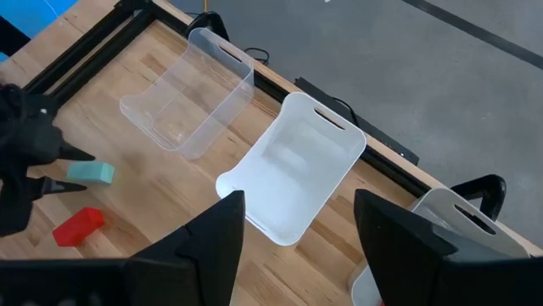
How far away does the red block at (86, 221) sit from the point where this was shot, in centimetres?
That's 42.8 centimetres.
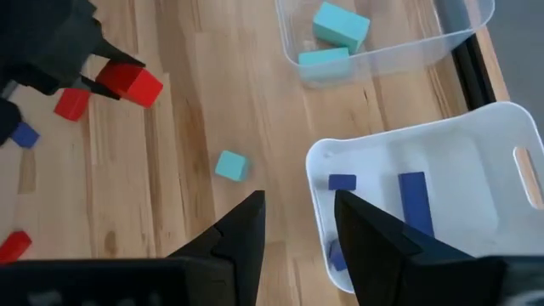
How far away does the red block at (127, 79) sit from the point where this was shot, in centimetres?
That's 25.5 centimetres.
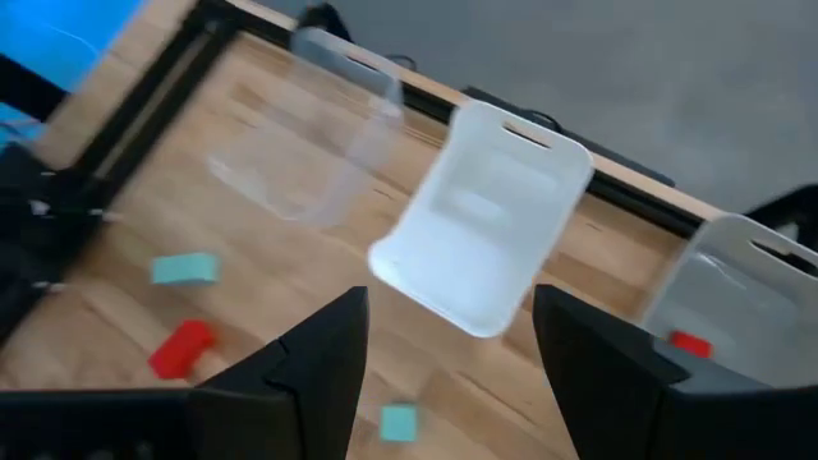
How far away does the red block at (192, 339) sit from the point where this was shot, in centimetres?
That's 44.3 centimetres.
